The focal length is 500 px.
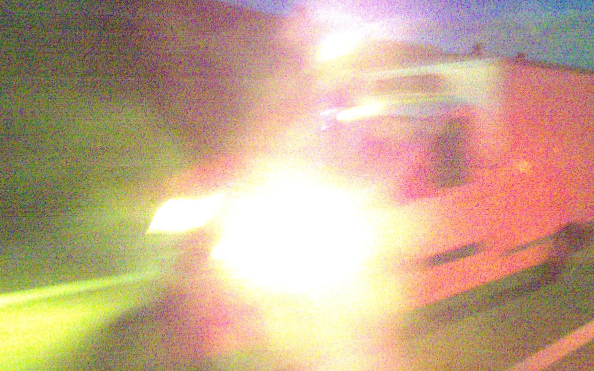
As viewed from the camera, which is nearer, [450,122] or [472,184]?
[472,184]

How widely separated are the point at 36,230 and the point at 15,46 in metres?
10.4

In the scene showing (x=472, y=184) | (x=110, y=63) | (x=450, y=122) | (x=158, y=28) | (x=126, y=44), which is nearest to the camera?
(x=472, y=184)

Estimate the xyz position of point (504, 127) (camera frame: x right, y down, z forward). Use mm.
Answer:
(2022, -540, 4719)

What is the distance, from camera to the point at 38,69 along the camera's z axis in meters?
15.6

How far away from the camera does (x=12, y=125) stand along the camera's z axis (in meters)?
13.3

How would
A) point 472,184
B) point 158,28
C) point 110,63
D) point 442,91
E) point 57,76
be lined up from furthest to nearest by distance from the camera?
point 158,28 > point 110,63 > point 57,76 > point 442,91 > point 472,184

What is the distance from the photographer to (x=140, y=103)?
16.8m

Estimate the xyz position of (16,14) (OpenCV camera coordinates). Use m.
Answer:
(-10.20, -6.03, 18.12)

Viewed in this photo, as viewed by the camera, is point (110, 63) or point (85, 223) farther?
point (110, 63)

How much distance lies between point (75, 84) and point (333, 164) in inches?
552

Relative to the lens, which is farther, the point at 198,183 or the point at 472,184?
the point at 198,183

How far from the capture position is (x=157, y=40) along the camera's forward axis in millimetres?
21190

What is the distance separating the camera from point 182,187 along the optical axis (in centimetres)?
1363

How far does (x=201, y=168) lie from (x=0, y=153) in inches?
201

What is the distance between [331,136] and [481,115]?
1.57 m

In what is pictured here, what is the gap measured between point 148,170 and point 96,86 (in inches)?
174

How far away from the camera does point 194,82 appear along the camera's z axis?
62.5 feet

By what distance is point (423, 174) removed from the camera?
392 centimetres

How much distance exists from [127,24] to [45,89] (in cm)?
745

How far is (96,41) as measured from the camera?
61.6 feet

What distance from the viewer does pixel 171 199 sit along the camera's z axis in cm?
1068

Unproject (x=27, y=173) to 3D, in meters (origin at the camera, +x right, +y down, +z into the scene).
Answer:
(-6.49, -0.30, 12.35)
